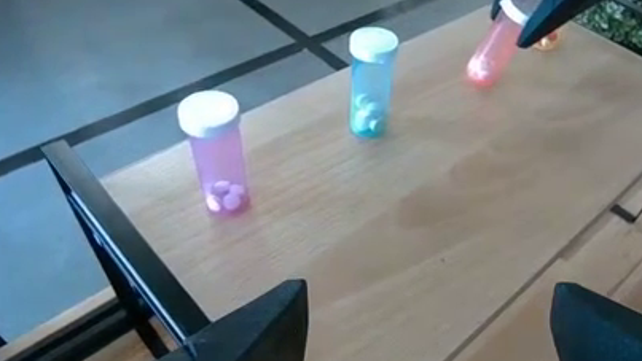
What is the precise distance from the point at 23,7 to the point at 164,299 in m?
2.649

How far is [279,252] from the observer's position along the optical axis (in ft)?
0.854

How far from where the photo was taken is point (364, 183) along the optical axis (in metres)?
0.294

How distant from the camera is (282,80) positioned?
211.4 cm

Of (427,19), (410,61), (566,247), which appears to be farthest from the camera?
(427,19)

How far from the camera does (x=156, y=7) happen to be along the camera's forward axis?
2499 millimetres

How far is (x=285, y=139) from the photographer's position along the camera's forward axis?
32.0 centimetres

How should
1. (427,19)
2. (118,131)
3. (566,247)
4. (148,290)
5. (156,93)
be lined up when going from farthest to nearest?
1. (427,19)
2. (156,93)
3. (118,131)
4. (566,247)
5. (148,290)

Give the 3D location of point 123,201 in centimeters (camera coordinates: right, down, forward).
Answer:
(-10.1, 1.1, 28.4)

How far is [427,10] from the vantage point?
2.557 meters

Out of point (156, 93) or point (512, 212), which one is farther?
point (156, 93)

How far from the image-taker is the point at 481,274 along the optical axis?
0.814 feet

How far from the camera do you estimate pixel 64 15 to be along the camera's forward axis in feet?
7.918

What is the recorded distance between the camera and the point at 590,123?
33.1 cm

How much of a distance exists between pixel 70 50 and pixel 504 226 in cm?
229.4

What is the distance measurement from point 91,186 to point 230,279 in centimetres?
7.4

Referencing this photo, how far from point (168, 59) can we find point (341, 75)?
77.46 inches

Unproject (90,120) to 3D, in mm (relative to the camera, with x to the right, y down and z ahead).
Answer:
(-781, -203, 1906)

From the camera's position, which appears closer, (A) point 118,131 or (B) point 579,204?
(B) point 579,204

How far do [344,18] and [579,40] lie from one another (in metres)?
2.172

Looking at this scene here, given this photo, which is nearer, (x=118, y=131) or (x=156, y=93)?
(x=118, y=131)

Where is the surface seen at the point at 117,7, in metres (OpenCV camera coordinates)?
(-0.889, -0.764, 2.482)
